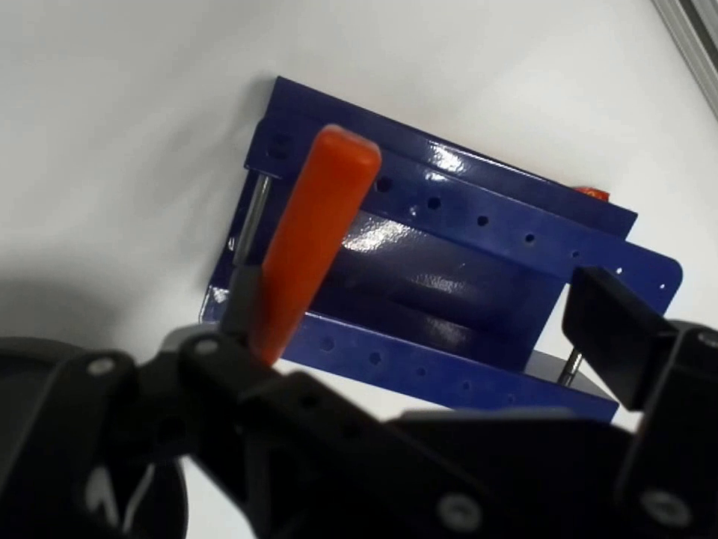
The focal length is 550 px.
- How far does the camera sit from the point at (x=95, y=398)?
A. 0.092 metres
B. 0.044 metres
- A
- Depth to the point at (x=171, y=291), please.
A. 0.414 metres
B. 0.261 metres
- B
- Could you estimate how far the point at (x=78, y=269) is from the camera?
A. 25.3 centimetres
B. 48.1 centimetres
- A
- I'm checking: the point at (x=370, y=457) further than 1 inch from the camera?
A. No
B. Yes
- B
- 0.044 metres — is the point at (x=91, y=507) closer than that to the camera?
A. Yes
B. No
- B
